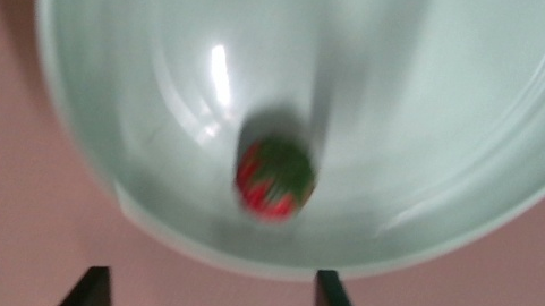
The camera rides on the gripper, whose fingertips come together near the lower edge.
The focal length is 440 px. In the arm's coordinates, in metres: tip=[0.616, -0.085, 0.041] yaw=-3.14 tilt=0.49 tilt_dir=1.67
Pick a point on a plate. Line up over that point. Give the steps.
Plate: pixel (418, 28)
Going straight down, the gripper lands at: (213, 254)
Error right in the image ≈ 0.078 m
Error up in the image ≈ 0.087 m
Image right, in the arm's axes = (cos(yaw), sin(yaw)) = (cos(-3.14), sin(-3.14)) = (-1.000, -0.002)
Image up, in the arm's axes = (-sin(yaw), cos(yaw)) = (0.002, -1.000)
Move = error right × image right + error up × image up = 0.078 × (-1.000, -0.002) + 0.087 × (0.002, -1.000) = (-0.078, -0.087) m
Target = tip + move = (0.616, -0.085) + (-0.078, -0.087) = (0.538, -0.172) m
Length of the move = √((-0.078)² + (-0.087)²) = 0.117 m
Already lined up (within 0.02 m)? 0.117 ≥ 0.02, so no
